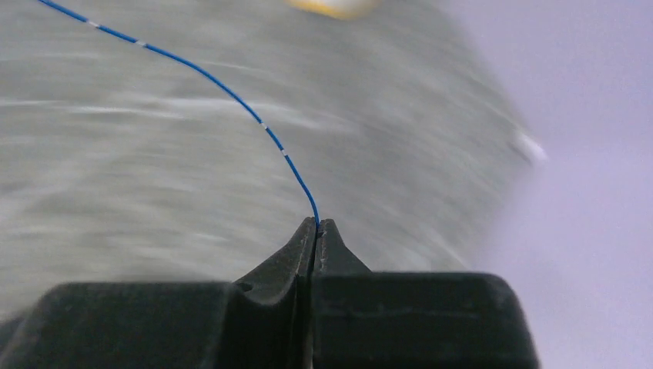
[INFO] shallower of the spot at (355,167) and the spot at (21,98): The spot at (21,98).
[INFO] shallower of the spot at (134,250) and the spot at (571,262): The spot at (134,250).
[INFO] shallower of the spot at (554,138) and the spot at (387,231): The spot at (387,231).
[INFO] range to the spot at (283,95): 11 inches.
[INFO] 3D distance between the spot at (355,167) and the spot at (554,138): 13 inches.
